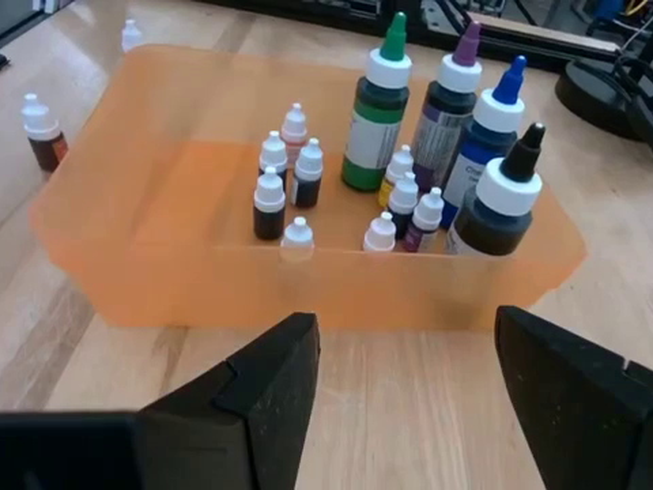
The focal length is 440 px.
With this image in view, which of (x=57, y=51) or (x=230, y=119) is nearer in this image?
(x=230, y=119)

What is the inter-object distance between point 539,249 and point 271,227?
15.4 centimetres

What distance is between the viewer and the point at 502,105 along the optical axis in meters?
0.24

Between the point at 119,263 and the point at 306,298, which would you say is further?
the point at 306,298

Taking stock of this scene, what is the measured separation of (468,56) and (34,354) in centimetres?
28.3

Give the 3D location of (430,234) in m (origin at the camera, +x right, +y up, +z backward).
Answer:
(0.066, 0.006, -0.271)

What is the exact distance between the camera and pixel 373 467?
0.626 feet

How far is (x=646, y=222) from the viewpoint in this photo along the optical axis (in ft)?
1.13

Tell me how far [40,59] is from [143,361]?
32.3 cm

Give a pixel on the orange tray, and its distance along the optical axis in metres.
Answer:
[108,259], 0.185 metres

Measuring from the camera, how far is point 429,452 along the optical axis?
0.648ft

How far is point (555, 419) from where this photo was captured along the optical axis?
0.08m

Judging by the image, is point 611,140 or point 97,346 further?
point 611,140

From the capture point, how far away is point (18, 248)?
0.25m

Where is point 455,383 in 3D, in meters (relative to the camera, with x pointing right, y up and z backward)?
(0.067, -0.072, -0.223)

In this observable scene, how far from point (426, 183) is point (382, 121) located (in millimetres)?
56

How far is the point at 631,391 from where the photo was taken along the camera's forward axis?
0.196 feet

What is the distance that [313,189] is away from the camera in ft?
0.95

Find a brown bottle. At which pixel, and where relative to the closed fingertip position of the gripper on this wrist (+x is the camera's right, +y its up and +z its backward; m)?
(42, 135), offset (-0.192, 0.086, -0.176)
